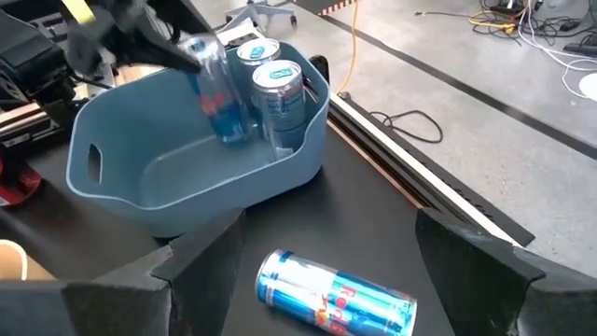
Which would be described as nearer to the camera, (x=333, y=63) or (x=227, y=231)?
(x=227, y=231)

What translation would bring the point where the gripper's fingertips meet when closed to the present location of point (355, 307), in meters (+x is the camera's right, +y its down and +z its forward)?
(0.033, 0.094, 0.137)

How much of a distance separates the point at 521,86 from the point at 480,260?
2132mm

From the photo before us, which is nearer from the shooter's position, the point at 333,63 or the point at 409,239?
the point at 409,239

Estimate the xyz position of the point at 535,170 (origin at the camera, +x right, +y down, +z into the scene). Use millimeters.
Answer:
(1052, 2, 1348)

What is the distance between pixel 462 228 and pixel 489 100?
194.1 cm

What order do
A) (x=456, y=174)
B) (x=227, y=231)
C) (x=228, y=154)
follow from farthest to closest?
(x=456, y=174) > (x=228, y=154) > (x=227, y=231)

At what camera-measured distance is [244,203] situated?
359 millimetres

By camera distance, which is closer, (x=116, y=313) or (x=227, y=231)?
(x=116, y=313)

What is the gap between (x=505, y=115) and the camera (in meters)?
1.600

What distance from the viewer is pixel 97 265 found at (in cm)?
35.4

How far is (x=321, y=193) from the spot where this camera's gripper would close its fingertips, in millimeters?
277

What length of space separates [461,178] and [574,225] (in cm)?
43.0

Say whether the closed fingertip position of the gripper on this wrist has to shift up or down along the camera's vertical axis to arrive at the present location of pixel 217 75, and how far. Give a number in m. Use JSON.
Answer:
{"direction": "up", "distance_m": 0.127}

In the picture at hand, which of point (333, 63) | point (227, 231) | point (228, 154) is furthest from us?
point (333, 63)

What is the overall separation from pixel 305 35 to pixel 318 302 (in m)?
2.508

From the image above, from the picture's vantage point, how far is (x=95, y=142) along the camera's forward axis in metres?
0.351

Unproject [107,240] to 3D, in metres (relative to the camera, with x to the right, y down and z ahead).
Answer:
(-0.245, 0.088, 0.376)

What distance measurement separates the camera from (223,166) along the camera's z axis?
1.411ft

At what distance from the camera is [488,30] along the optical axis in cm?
218.7

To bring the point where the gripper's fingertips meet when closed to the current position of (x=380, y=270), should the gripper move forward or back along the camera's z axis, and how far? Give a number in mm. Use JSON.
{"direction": "forward", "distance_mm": 204}

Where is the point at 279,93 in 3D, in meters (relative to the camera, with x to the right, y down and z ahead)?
(-0.025, -0.080, 0.320)

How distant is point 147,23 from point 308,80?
0.592 ft

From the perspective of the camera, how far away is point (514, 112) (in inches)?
63.28

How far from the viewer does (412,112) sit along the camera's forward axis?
169.7 cm

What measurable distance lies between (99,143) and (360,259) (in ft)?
1.089

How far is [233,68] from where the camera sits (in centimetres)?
41.0
